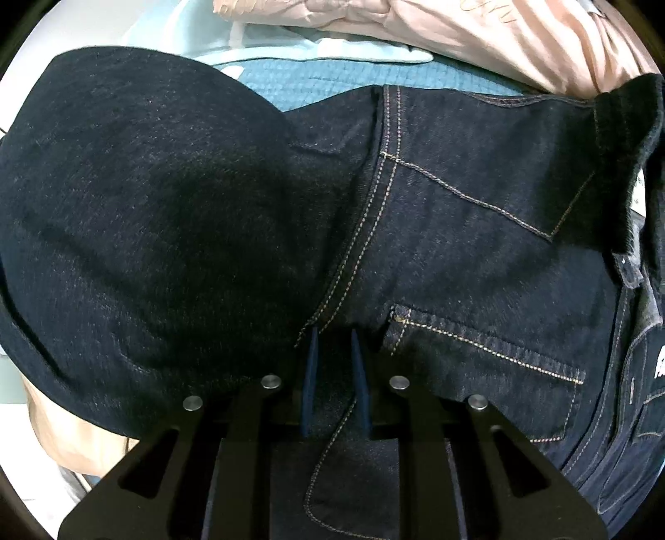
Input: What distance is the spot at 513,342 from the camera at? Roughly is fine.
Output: Seen from the camera, the spot at 513,342 lies at a depth of 96 mm.
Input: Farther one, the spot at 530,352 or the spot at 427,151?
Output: When the spot at 530,352 and the spot at 427,151 are compared by camera distance, the farther is the spot at 427,151.
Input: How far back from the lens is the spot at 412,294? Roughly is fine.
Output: Seen from the camera, the spot at 412,294 lies at a depth of 111 mm.
